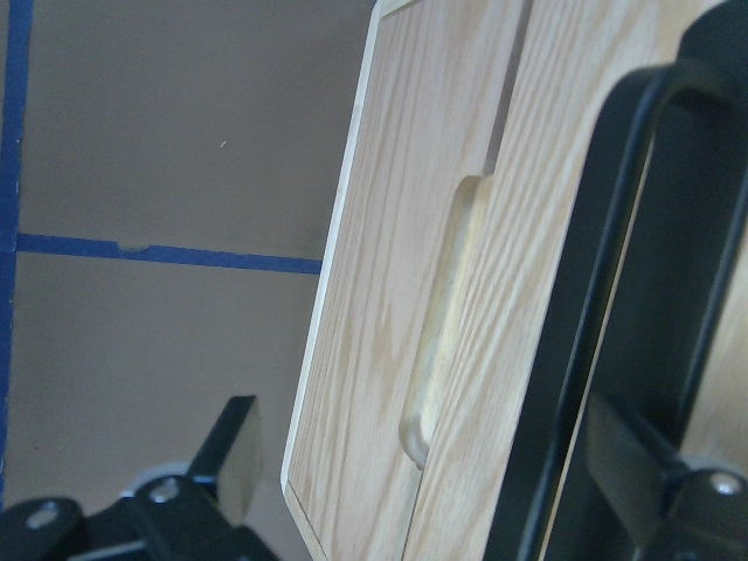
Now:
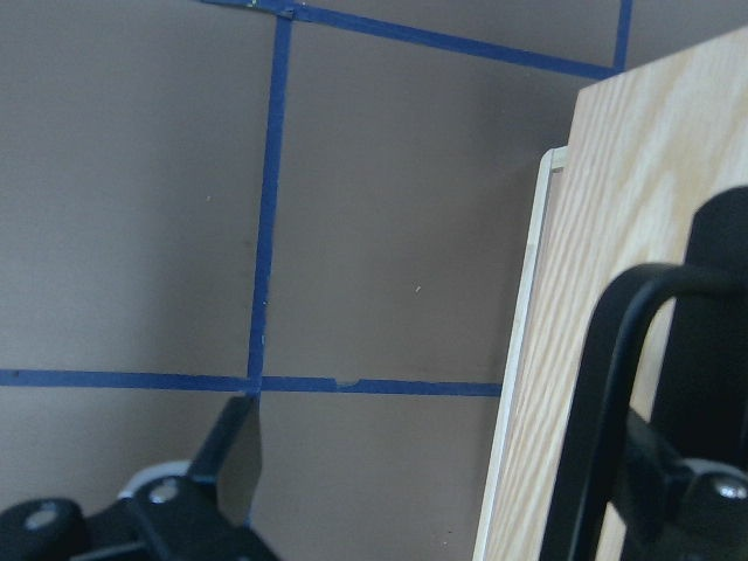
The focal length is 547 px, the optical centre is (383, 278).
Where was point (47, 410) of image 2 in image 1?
out of view
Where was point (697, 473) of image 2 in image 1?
on the gripper
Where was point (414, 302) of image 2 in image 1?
[217, 158]
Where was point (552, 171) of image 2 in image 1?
[381, 19]
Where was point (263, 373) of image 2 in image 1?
[19, 229]
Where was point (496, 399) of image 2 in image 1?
[313, 276]
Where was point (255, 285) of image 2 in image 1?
[3, 117]
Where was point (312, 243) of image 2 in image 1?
[82, 71]
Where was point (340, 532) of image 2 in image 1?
[129, 421]
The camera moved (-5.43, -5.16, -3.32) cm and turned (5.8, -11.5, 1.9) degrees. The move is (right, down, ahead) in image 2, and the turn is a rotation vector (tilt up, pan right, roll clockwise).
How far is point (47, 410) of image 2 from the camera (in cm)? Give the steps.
Same point in image 1: out of view, so can't triangulate
Depth: about 33.3 cm
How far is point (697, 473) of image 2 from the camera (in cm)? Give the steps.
Same point in image 1: it moves with the camera, so can't triangulate
Depth: about 10.8 cm
